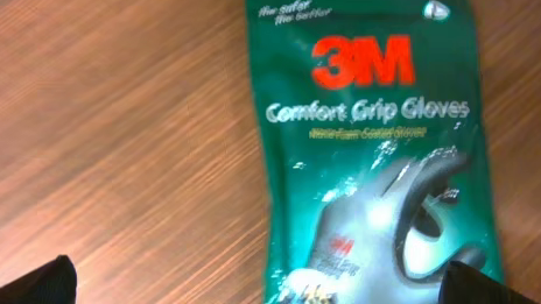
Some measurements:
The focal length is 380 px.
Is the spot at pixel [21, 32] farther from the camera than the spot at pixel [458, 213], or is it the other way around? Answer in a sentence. Between the spot at pixel [21, 32] and the spot at pixel [458, 213], the object deeper in the scene is the spot at pixel [21, 32].
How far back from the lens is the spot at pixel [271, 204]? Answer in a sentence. The spot at pixel [271, 204] appears at a camera distance of 226 mm.
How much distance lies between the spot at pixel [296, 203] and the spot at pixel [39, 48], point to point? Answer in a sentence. The Euclidean distance from the spot at pixel [296, 203] to the spot at pixel [39, 48] measures 197 mm.
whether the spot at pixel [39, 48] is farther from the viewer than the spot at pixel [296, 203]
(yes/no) Yes.
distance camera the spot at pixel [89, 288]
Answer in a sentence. The spot at pixel [89, 288] lies at roughly 216 mm from the camera.
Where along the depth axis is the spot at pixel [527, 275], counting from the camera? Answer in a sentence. The distance from the camera to the spot at pixel [527, 275] is 218 mm.
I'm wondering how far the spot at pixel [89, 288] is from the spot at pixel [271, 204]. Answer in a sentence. Between the spot at pixel [271, 204] and the spot at pixel [89, 288], the distance is 116 mm.
